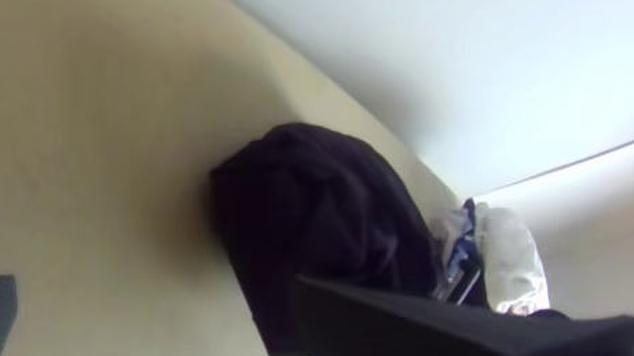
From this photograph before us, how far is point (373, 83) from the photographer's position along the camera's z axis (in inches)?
34.85

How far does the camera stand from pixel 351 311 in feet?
0.283

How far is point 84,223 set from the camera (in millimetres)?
297

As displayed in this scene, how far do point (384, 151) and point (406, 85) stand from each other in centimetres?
19.6

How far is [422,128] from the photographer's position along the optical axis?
3.434ft

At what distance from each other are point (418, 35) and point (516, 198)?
84.9 centimetres

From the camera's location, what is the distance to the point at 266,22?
718mm

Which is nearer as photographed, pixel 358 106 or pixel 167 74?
pixel 167 74

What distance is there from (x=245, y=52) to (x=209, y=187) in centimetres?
18.8

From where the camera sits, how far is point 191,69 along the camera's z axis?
1.434 feet

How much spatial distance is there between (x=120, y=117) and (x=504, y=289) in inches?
27.17

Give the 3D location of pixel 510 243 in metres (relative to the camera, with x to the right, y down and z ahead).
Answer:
(0.368, 0.117, 0.825)

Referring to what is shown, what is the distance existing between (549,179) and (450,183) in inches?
13.13

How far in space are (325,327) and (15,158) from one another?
10.33 inches

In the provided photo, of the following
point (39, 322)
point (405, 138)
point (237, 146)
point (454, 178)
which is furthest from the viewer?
point (454, 178)

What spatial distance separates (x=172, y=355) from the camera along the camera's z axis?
330 mm

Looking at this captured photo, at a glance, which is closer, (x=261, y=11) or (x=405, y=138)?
(x=261, y=11)

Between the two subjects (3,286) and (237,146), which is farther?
(237,146)

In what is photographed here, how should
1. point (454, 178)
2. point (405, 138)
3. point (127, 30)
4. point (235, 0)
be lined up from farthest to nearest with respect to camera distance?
point (454, 178) > point (405, 138) > point (235, 0) > point (127, 30)

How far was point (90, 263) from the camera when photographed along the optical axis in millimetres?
291

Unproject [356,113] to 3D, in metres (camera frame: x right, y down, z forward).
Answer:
(0.064, -0.097, 0.727)

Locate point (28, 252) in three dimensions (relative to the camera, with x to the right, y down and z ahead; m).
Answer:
(-0.177, 0.049, 0.254)

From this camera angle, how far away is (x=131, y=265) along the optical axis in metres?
0.320
